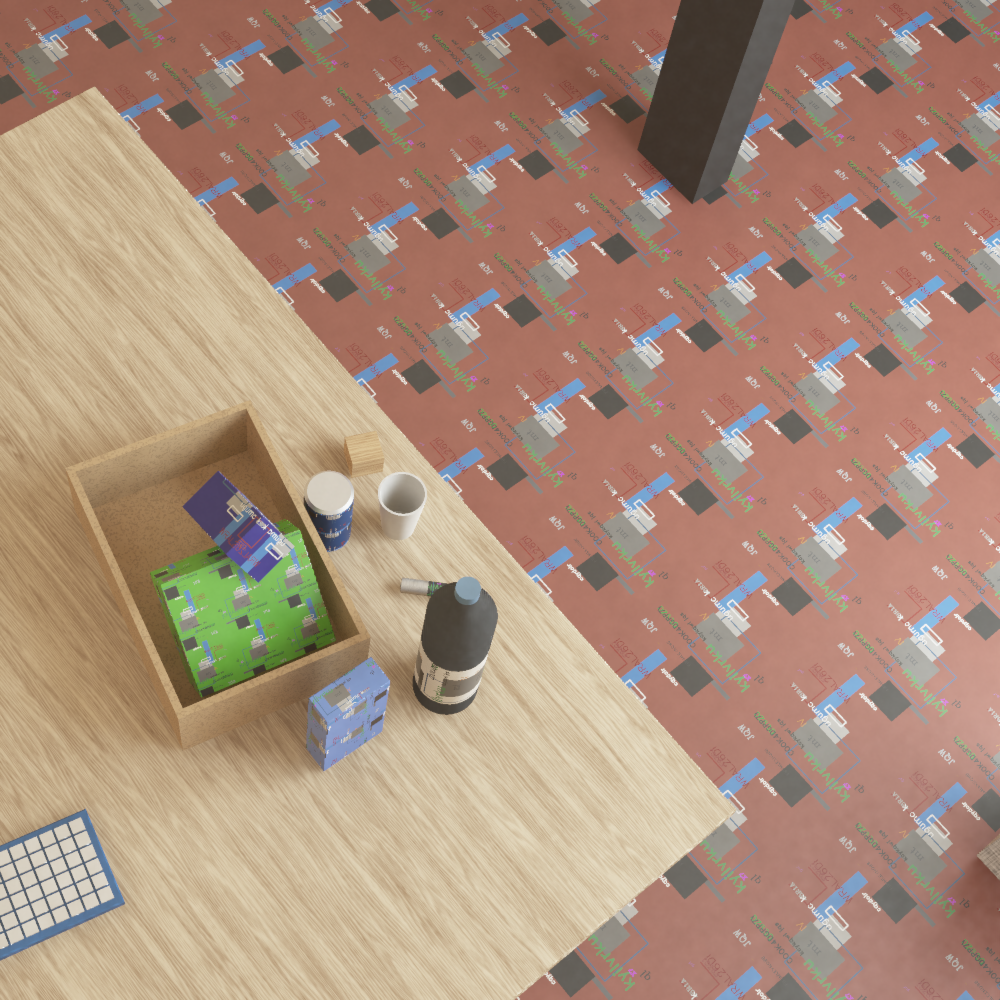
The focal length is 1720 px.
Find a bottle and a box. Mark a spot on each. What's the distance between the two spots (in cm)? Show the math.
Bottle: at (454, 646), depth ≈ 207.1 cm
Box: at (241, 614), depth ≈ 219.4 cm
Difference across the image ≈ 27.6 cm
Depth difference = 219.4 − 207.1 = 12.3 cm
Straight-line distance = √(difference across the image² + depth difference²) = √(27.6² + 12.3²) = 30.2 cm
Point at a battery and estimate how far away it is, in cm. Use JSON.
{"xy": [419, 586], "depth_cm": 233.5}
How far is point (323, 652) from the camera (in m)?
2.169
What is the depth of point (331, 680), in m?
2.254
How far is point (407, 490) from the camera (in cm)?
235.7
